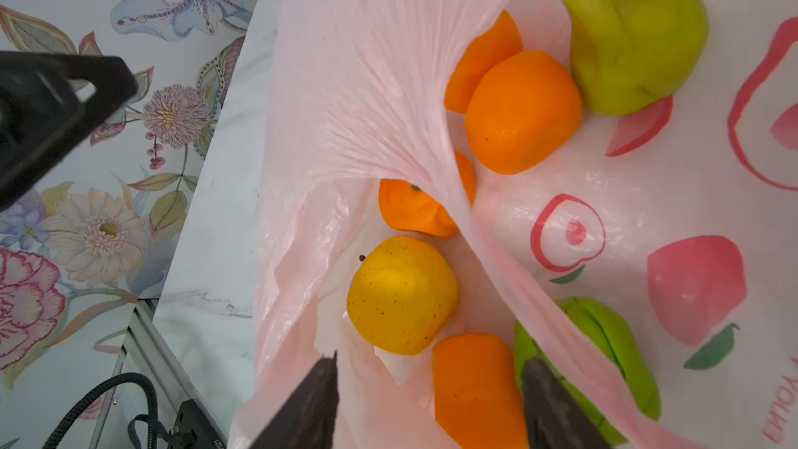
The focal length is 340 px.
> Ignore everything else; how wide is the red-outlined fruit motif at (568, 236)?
0.049 m.
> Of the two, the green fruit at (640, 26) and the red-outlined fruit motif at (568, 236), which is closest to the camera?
The green fruit.
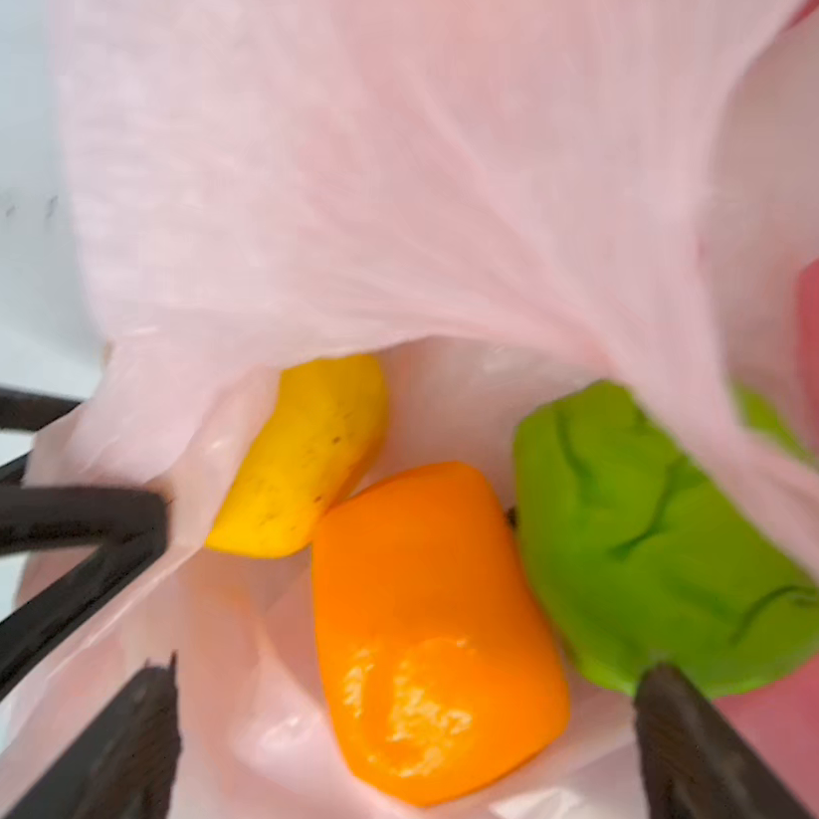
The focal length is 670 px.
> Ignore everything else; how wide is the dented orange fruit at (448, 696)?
0.049 m.
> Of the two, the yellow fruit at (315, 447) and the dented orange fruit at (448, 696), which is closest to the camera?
The dented orange fruit.
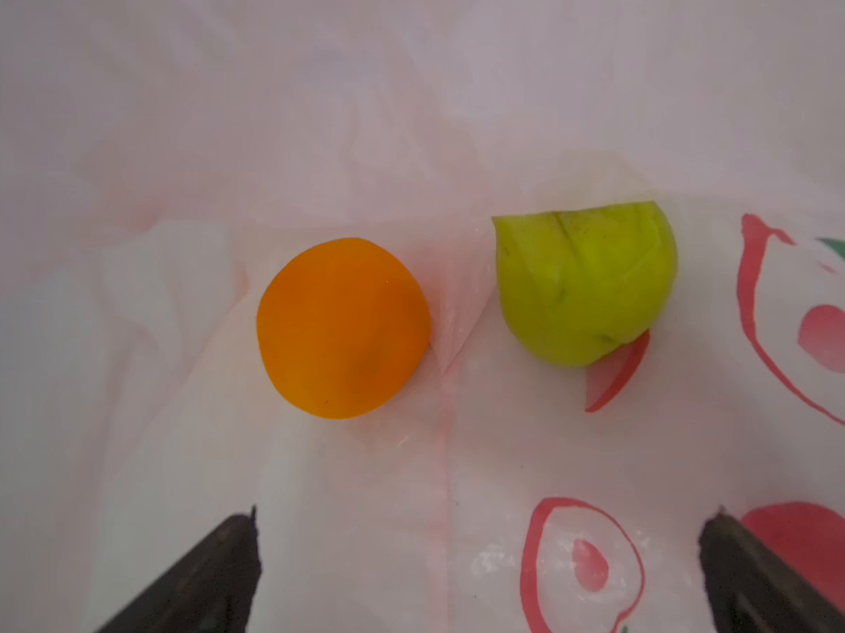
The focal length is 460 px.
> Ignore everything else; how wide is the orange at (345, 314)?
0.069 m.
